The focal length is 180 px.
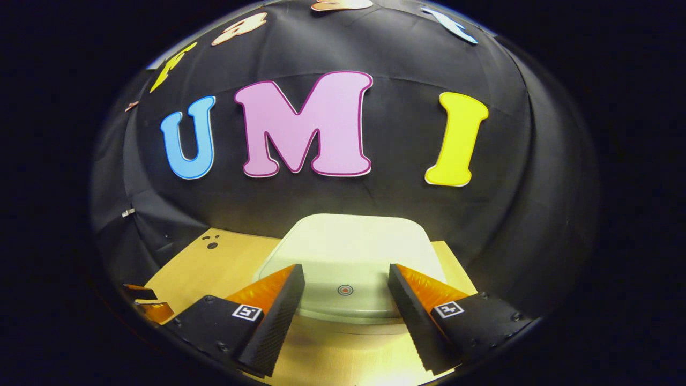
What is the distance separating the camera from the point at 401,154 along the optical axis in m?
0.389

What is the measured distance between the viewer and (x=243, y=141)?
38.4cm

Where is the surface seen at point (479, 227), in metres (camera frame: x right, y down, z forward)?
(0.528, 0.125, 0.505)

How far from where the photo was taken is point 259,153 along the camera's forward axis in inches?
15.76

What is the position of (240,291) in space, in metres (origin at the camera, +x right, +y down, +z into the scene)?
(-0.069, 0.072, 0.085)

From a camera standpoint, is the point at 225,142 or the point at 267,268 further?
the point at 225,142

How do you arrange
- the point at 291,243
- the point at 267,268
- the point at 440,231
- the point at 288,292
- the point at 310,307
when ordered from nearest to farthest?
the point at 288,292
the point at 310,307
the point at 267,268
the point at 291,243
the point at 440,231

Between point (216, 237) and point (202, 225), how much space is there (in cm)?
14.6

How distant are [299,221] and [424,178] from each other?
13.21 inches

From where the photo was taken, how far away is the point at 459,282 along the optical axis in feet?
1.231

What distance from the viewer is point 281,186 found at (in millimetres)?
460

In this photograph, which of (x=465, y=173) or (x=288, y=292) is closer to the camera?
(x=288, y=292)

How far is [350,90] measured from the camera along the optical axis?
309 millimetres

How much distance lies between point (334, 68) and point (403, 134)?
9.49 inches

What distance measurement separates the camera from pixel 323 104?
0.330 metres

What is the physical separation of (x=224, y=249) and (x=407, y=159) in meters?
0.755

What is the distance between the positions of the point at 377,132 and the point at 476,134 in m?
0.279

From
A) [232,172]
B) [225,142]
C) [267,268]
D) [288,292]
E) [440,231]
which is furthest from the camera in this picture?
[440,231]

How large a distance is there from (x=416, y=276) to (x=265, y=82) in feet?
1.624

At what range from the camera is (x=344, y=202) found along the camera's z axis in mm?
479

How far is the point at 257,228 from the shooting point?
0.593 m

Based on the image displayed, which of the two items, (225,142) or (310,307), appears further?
(225,142)

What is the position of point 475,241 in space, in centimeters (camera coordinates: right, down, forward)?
(55.3, 20.5, 54.7)
